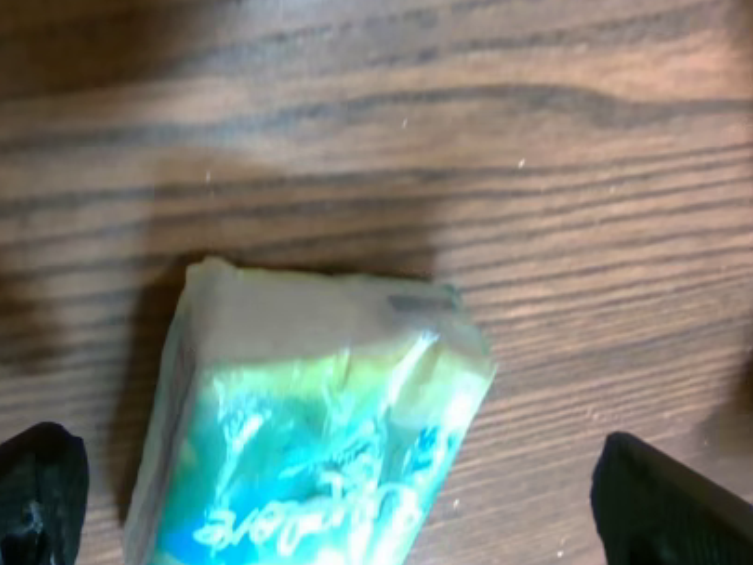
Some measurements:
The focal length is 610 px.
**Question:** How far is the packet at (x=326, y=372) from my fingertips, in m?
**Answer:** About 0.017 m.

